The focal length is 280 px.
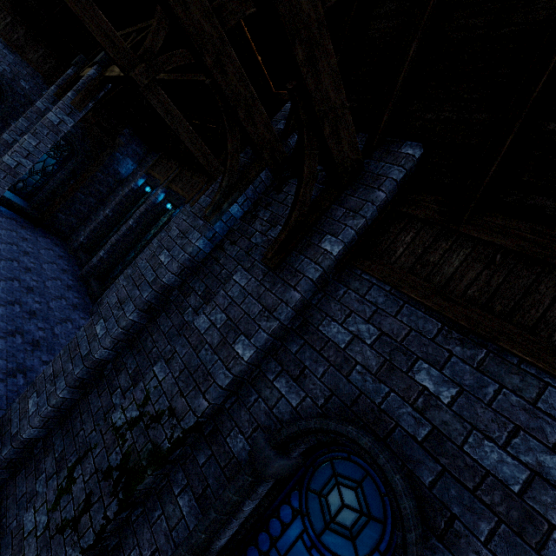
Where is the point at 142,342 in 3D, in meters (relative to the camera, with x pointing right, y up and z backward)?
(-2.06, -0.98, -4.21)

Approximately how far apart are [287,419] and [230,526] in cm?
101

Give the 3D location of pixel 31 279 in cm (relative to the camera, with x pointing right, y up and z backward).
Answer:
(-882, -5, -996)

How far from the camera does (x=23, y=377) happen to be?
6.35 metres

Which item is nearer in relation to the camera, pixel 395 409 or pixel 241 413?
pixel 395 409

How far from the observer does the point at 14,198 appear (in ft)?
44.2

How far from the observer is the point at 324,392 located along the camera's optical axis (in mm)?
2684

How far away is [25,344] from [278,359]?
7.80m

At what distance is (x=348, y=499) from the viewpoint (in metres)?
2.58

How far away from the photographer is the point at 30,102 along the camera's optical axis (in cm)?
1238

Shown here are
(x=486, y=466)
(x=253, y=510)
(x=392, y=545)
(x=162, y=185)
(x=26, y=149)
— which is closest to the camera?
(x=486, y=466)

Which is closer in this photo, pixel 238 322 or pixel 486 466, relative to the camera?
pixel 486 466

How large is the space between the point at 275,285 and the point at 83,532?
3.19 metres

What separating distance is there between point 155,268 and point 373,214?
3363 mm

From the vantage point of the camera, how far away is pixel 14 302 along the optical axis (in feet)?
27.1

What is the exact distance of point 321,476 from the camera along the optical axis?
275 centimetres

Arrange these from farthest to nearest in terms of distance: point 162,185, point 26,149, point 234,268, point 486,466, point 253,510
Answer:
1. point 162,185
2. point 26,149
3. point 234,268
4. point 253,510
5. point 486,466

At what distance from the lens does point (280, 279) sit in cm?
321

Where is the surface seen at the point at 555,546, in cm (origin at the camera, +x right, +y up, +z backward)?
(167, -162, -167)

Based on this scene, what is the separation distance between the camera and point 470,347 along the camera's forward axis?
7.62 ft

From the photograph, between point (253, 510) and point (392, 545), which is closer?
point (392, 545)

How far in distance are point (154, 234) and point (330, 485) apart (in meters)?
11.4

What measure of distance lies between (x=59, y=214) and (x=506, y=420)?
1911cm
